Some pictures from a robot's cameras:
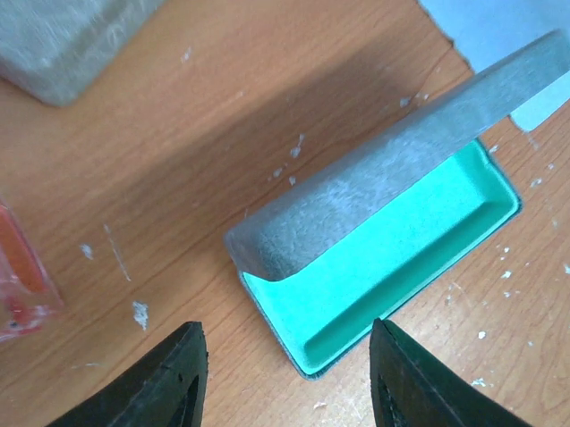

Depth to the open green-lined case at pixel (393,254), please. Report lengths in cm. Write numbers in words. Twenty centimetres.
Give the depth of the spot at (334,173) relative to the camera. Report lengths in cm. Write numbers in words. Eleven centimetres.
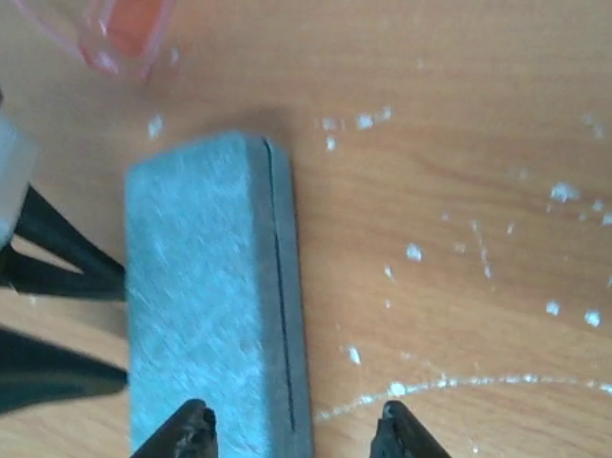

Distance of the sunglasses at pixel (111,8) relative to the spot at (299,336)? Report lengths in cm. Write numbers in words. Twenty-two centimetres.
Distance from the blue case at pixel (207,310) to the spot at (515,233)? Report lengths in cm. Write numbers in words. Twelve centimetres.
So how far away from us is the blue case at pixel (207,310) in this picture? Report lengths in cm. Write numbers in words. Twenty centimetres.
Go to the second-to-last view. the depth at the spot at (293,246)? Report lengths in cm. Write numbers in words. Ten centimetres.
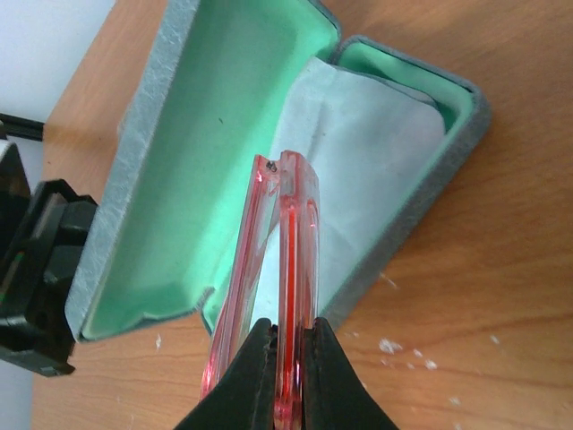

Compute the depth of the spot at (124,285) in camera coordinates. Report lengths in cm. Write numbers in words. Fourteen centimetres.
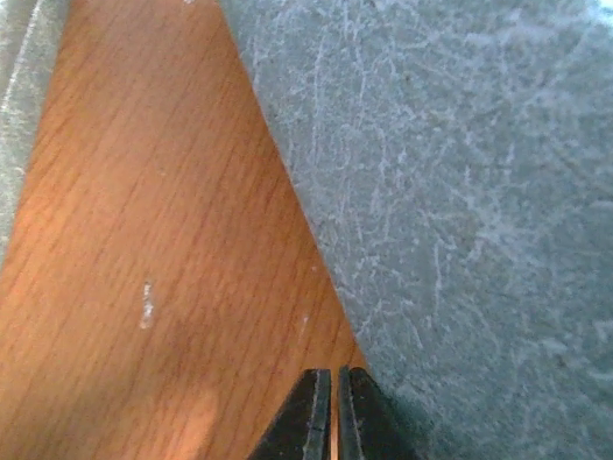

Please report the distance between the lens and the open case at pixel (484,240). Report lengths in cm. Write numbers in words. Six centimetres.
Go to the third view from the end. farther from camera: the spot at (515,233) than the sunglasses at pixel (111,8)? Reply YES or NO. NO.
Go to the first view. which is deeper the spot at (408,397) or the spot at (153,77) The spot at (153,77).
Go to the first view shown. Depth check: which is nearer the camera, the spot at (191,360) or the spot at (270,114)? The spot at (191,360).
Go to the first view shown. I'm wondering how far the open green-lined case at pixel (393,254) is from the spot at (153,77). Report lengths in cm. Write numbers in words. Sixteen centimetres.
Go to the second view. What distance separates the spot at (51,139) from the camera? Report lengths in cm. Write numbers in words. Thirty-one centimetres.
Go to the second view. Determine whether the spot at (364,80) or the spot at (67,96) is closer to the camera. The spot at (364,80).
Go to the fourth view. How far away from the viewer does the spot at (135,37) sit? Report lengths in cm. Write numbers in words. Twelve centimetres.
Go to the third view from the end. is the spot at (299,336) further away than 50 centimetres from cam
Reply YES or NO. NO.
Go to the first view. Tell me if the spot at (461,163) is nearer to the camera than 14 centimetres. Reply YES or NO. NO.
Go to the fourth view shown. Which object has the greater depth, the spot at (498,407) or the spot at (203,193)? The spot at (203,193).
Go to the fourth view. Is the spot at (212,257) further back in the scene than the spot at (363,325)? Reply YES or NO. YES.
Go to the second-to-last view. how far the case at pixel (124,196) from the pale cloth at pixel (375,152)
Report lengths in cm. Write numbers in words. Nine centimetres.
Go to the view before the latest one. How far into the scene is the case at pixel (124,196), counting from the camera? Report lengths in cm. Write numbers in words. Twelve centimetres.
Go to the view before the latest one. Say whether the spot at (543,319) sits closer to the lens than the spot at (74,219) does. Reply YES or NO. YES.
